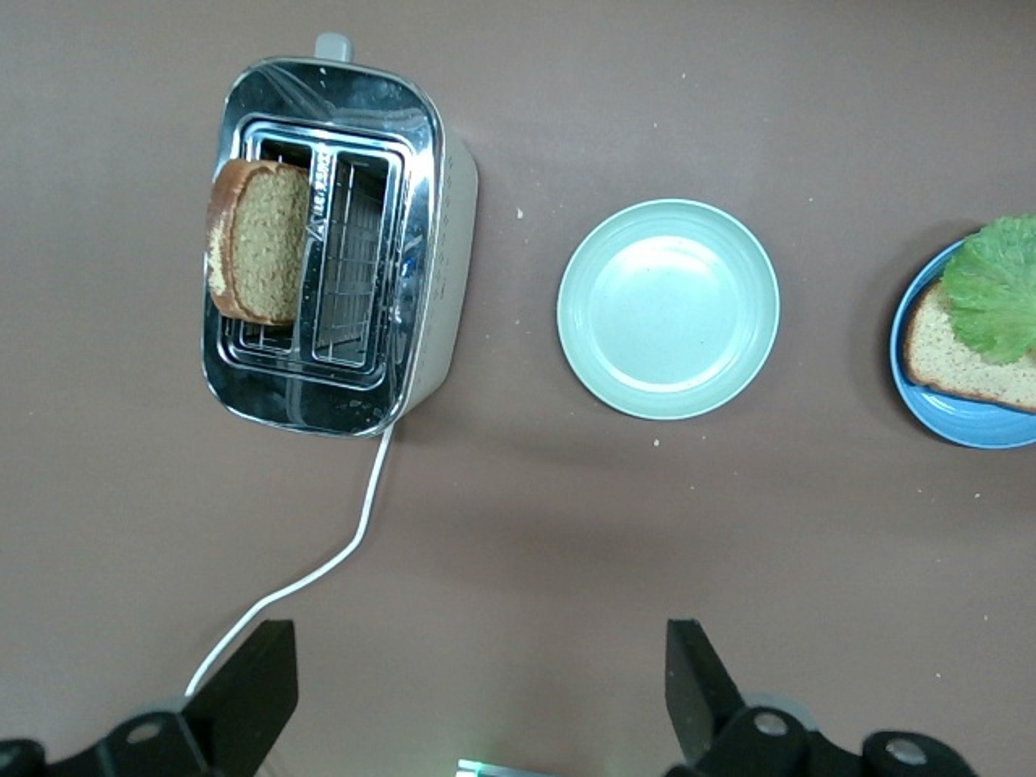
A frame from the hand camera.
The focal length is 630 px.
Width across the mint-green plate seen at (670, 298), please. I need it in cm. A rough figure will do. 20 cm.
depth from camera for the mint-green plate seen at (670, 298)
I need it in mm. 579 mm.
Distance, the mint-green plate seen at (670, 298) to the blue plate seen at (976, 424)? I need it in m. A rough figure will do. 0.31 m.
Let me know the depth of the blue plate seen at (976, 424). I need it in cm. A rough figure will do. 57 cm.
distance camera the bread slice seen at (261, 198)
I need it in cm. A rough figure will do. 39 cm.
